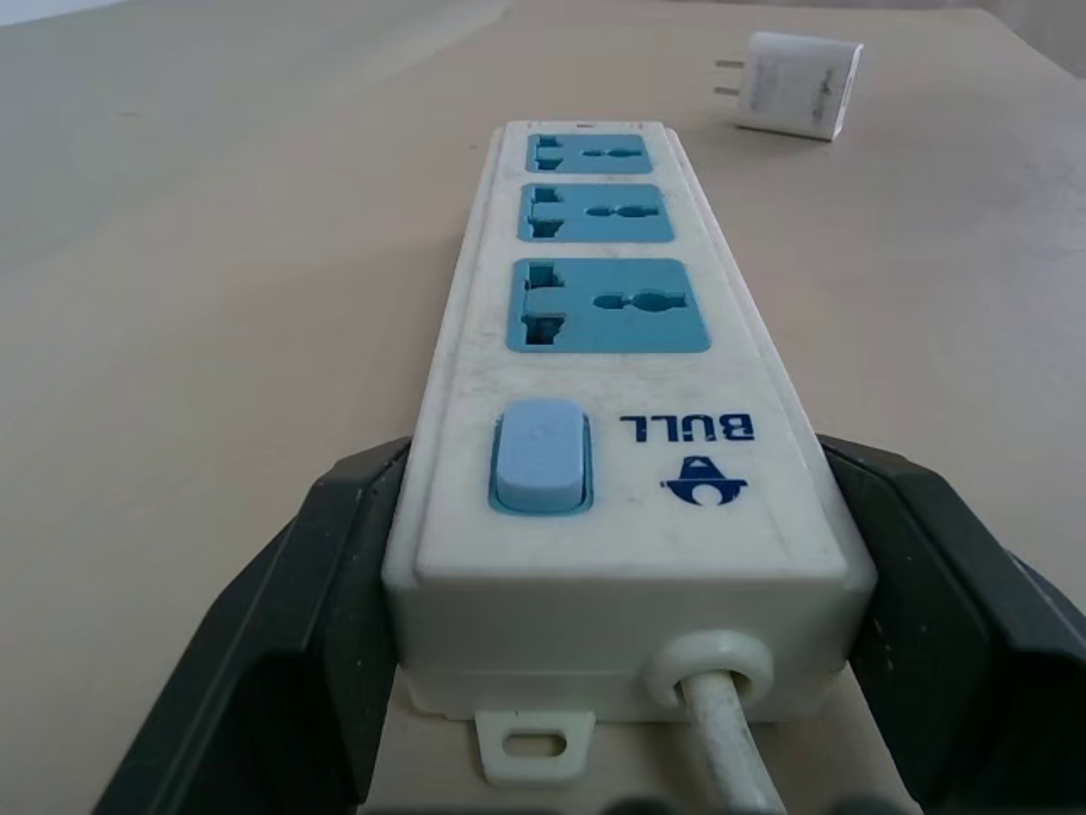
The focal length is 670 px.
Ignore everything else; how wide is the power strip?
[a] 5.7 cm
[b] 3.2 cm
a
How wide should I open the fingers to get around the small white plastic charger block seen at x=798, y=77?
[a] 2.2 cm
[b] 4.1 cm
b
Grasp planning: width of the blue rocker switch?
1.2 cm
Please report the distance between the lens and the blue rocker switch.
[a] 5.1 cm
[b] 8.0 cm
b
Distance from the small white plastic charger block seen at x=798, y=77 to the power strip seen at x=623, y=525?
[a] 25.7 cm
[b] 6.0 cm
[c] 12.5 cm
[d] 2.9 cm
a
